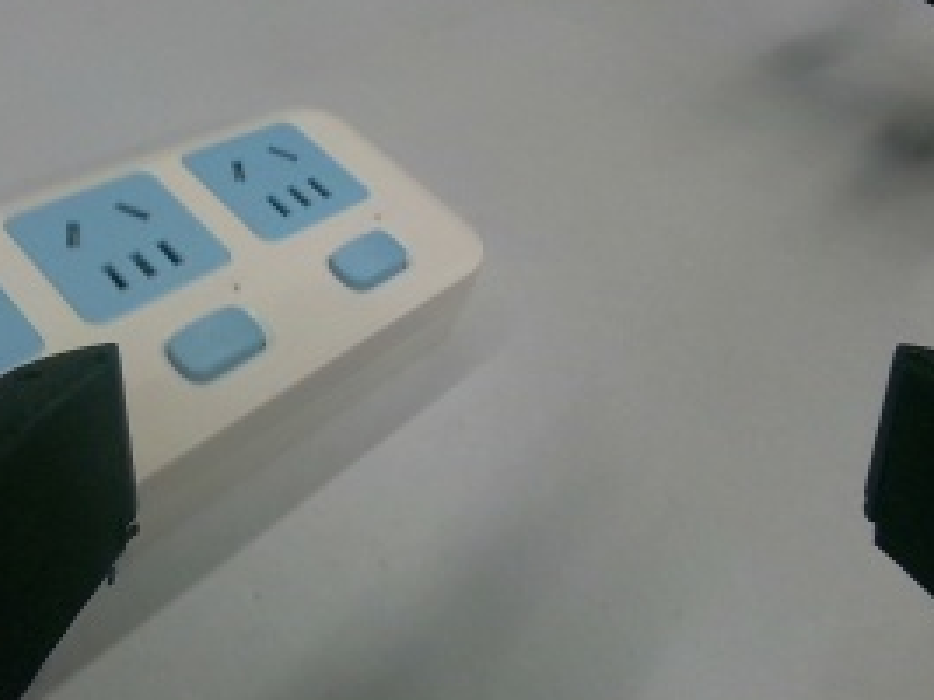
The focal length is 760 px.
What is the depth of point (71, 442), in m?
0.075
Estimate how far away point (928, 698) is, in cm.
17.5
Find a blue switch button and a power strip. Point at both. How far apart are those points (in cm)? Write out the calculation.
Blue switch button: pixel (222, 341), depth ~ 15.1 cm
Power strip: pixel (253, 257), depth ~ 16.7 cm
Offset in the image plane ~ 1.8 cm
Depth offset = 16.7 - 15.1 = 1.6 cm
Total distance = sqrt(offset in the image plane**2 + depth offset**2) = sqrt(1.8**2 + 1.6**2) = 2.4 cm
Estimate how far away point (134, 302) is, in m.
0.151
